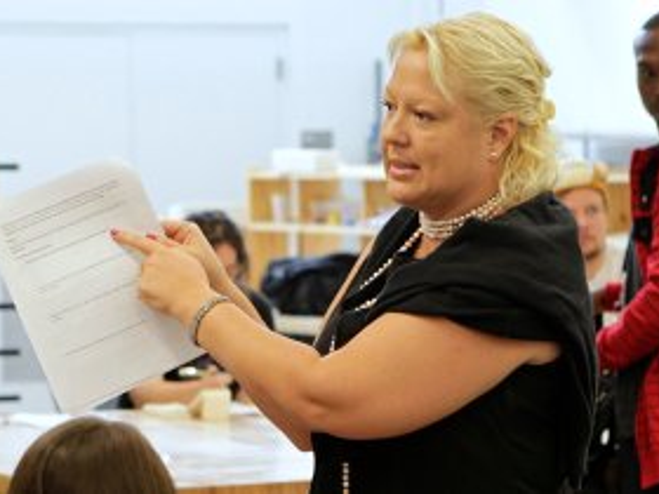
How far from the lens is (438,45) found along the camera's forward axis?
226 centimetres

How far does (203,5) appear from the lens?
13.2 m

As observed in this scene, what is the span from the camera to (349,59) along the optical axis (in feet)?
44.5

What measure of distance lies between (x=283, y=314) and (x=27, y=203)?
6.29 m

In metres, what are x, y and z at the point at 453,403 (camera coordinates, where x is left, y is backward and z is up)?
(-0.12, -2.22, -0.16)

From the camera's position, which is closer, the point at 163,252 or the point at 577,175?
the point at 163,252

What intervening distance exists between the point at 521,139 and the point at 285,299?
6.51 m

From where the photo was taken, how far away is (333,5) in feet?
44.2

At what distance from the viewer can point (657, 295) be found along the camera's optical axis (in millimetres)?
4072

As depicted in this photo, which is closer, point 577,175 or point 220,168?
point 577,175

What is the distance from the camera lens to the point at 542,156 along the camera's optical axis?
234cm

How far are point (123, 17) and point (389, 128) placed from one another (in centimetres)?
1087

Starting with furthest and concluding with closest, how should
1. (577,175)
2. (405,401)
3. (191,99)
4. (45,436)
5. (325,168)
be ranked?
(191,99) > (325,168) > (577,175) > (45,436) > (405,401)

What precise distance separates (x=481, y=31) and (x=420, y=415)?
15.6 inches

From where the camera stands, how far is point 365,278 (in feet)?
8.00

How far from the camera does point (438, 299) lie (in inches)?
88.1

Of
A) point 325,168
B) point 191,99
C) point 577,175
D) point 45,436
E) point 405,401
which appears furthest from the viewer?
point 191,99

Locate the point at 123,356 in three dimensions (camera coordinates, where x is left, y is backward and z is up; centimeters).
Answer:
(23, -248, -12)

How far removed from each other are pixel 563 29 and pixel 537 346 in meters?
8.87

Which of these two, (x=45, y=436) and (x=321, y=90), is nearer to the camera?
(x=45, y=436)

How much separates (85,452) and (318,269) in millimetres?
6091

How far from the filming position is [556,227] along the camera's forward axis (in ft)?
7.63

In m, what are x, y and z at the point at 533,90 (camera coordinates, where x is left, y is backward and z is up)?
(-0.21, -2.30, 0.16)
